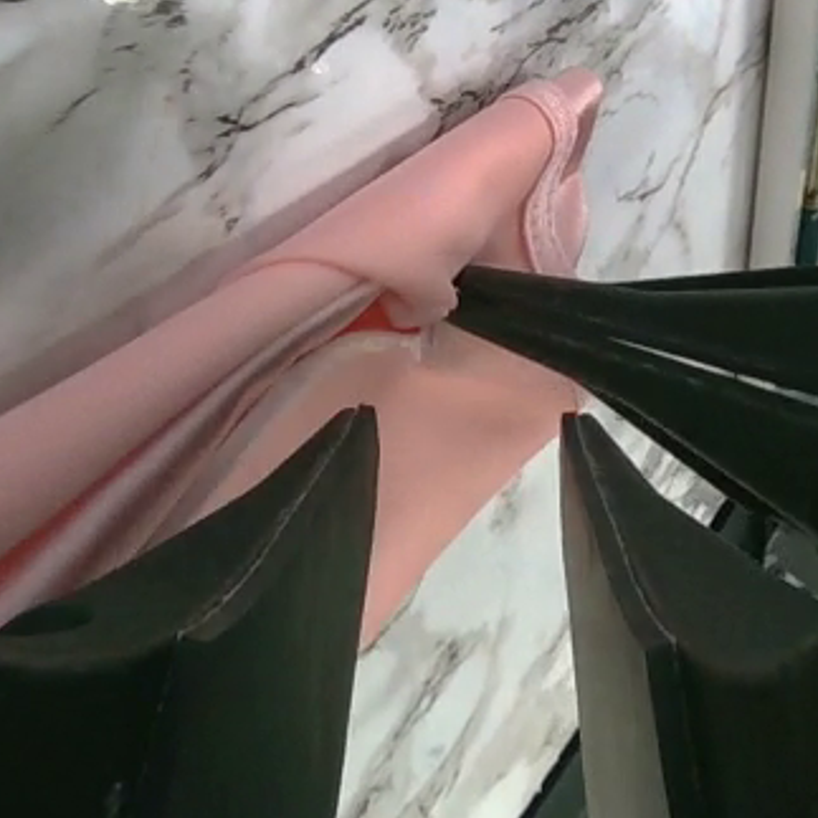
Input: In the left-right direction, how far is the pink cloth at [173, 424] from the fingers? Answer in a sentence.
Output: Lining my fingers up with the pink cloth takes a sideways move of 4.0 cm left.
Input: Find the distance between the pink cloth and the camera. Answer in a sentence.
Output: Relative to the camera, the pink cloth sits at a depth of 13.6 cm.
